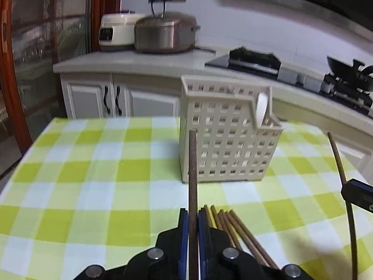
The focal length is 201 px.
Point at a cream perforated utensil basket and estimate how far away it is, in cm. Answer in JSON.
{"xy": [226, 134], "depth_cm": 26.3}
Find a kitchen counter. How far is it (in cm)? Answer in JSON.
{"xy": [135, 59], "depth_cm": 69.6}
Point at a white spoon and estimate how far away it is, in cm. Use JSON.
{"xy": [263, 108], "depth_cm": 30.2}
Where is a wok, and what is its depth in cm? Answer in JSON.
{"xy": [353, 76], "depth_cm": 55.2}
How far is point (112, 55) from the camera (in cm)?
80.7
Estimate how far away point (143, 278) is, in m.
0.06
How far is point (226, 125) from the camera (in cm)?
25.4
